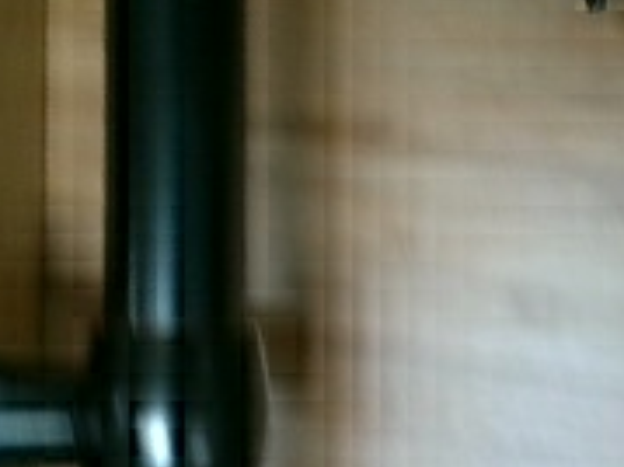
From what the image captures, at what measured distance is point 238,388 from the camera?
6.52 inches

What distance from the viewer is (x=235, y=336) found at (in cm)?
16.7

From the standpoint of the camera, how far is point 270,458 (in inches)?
8.66

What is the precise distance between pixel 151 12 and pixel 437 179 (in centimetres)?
7.2

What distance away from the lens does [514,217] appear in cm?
21.0

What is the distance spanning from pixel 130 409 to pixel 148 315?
0.014 meters

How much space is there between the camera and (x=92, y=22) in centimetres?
23.2

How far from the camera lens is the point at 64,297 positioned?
0.232 meters

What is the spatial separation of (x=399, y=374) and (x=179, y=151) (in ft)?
0.241

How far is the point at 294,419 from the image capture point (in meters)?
0.219

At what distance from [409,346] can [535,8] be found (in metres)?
0.072

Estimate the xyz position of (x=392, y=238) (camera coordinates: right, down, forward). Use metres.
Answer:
(0.016, 0.001, 0.215)

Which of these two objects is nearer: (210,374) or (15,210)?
(210,374)

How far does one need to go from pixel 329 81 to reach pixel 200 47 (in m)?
0.056

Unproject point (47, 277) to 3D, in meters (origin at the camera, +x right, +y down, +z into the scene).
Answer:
(-0.055, 0.009, 0.233)

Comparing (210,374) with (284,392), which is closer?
(210,374)

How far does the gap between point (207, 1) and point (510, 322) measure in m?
0.087

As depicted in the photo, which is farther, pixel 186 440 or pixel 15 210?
pixel 15 210

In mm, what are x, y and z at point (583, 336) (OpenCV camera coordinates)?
(53, 20, 206)

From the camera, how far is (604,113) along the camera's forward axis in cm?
20.6

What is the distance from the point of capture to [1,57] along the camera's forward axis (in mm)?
219
